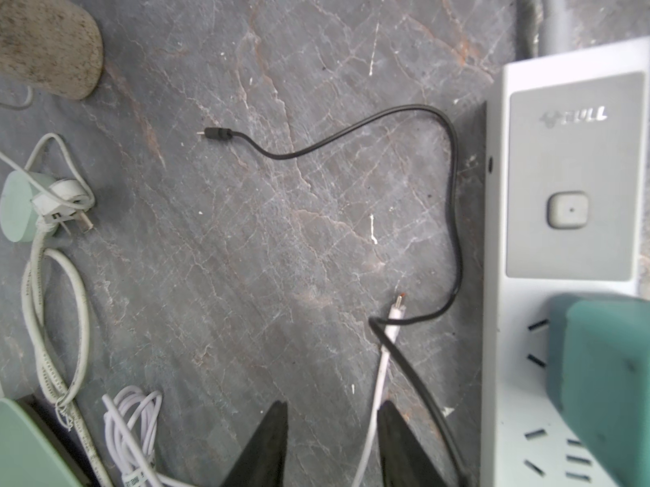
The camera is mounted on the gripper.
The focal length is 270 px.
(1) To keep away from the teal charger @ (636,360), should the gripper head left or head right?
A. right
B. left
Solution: B
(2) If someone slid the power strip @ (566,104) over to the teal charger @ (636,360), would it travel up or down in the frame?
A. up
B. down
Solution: B
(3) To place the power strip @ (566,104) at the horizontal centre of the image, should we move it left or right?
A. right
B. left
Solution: B
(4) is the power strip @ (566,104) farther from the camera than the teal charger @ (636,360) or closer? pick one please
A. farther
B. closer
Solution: A
